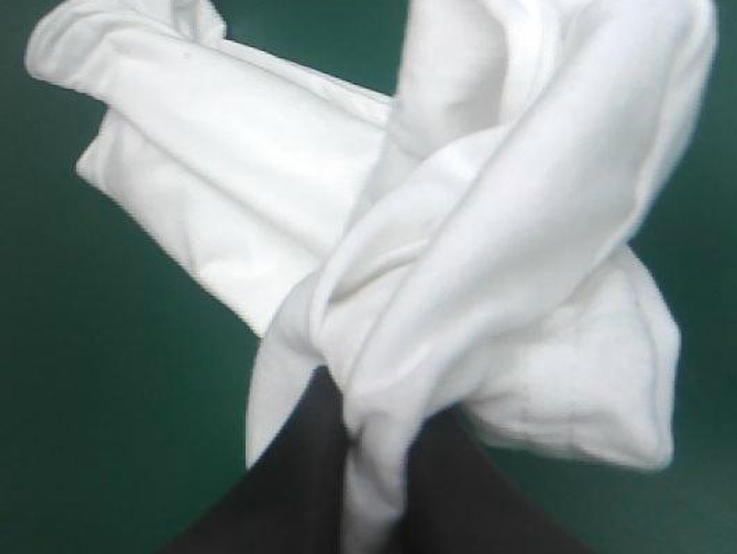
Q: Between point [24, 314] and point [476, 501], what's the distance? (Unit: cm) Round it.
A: 43 cm
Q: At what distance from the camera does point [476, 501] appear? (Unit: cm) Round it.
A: The depth is 8 cm.
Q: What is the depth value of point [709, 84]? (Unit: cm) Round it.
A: Around 23 cm.
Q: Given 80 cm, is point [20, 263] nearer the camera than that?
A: yes
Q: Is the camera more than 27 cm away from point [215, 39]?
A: yes
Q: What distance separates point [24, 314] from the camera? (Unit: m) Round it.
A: I'd estimate 0.44 m.
